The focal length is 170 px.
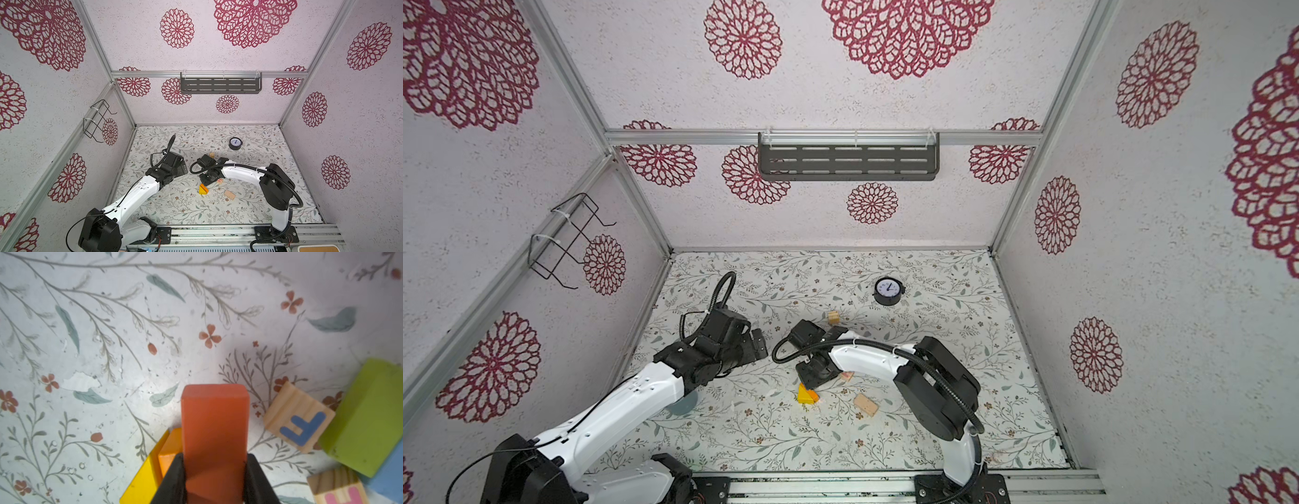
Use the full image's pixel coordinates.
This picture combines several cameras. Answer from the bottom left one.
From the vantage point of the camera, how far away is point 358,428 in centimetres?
9.7

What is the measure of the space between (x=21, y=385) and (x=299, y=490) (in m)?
0.232

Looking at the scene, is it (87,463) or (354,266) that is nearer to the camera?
(354,266)

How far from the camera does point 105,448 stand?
0.153 meters

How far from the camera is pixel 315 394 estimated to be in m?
0.111

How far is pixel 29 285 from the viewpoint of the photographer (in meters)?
0.134

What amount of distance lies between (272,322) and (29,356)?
0.607 feet

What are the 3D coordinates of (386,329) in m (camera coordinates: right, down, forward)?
(0.111, -0.027, 0.093)

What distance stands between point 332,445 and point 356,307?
0.079 metres

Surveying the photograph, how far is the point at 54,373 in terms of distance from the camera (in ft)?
0.482

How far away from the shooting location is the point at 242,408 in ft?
0.242

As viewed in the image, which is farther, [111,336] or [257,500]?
[111,336]

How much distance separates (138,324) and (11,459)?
0.169 meters

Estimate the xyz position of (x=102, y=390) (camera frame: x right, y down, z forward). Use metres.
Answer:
(-0.075, 0.008, 0.142)

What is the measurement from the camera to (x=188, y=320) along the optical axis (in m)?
0.116

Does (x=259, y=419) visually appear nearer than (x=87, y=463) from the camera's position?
Yes

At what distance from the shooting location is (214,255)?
10.4cm
